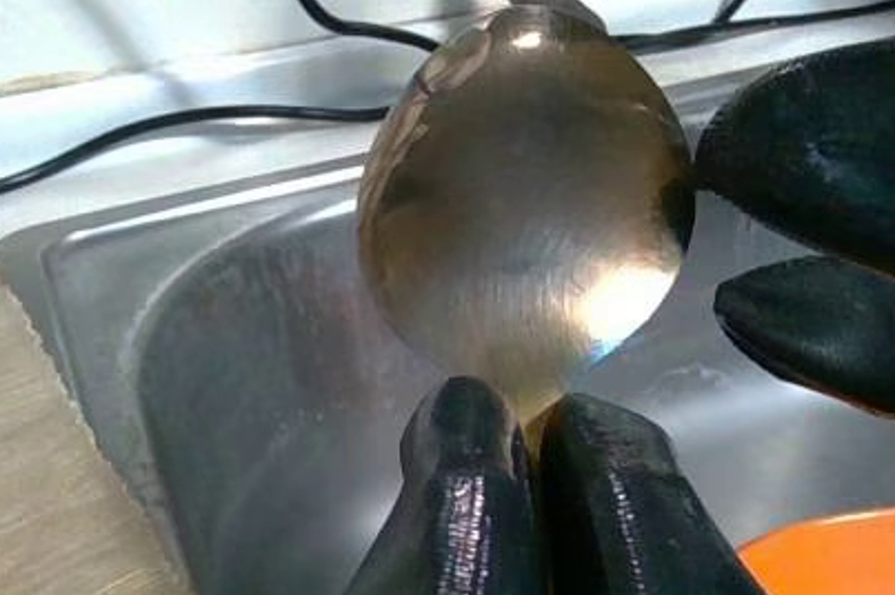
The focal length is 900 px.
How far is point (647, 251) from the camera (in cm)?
11.3
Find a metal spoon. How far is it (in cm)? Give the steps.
Position in the image: (527, 212)
Edge pixels: (396, 329), (649, 76)
Span in the image = √((649 - 396)² + (329 - 76)²) = 358 px
Physical span ≈ 4.8 cm
Distance from the camera = focal length × physical span / span in the image = 900 × 4.8 / 358 = 12.1 cm
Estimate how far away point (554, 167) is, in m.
0.12
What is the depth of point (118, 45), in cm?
41.5
